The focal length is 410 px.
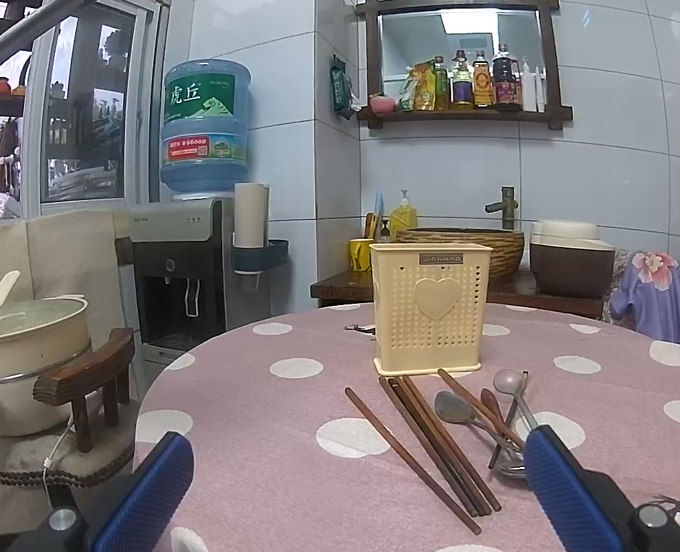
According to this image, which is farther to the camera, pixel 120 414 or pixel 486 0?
pixel 486 0

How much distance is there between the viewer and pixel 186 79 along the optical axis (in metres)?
0.998

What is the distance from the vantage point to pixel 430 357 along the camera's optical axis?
1.610 ft

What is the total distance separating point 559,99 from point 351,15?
843 millimetres

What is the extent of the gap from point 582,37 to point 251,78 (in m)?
1.211

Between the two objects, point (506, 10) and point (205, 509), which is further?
point (506, 10)

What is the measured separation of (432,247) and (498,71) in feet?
3.588

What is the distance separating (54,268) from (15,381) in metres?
0.533

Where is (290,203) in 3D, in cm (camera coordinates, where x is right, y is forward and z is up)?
(-14.9, 122.4, 22.1)

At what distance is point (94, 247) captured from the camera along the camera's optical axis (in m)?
1.002

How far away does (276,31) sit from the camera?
1.153 meters

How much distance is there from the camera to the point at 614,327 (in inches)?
25.11

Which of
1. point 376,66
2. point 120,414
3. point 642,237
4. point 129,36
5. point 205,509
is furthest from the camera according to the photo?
point 376,66

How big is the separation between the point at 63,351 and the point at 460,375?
581mm

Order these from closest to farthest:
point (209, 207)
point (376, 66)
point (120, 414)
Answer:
point (120, 414) → point (209, 207) → point (376, 66)

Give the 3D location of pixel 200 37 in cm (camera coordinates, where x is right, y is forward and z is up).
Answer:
(-51.3, 126.2, 88.2)

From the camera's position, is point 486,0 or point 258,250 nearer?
point 258,250

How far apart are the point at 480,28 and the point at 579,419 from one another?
148.4cm

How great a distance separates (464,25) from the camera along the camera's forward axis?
1316mm

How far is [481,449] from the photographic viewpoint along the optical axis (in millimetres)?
315

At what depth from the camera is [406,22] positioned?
139.3 centimetres

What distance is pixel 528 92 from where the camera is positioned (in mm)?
1208

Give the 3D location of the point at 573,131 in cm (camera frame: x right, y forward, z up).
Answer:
(82.8, 124.2, 54.2)
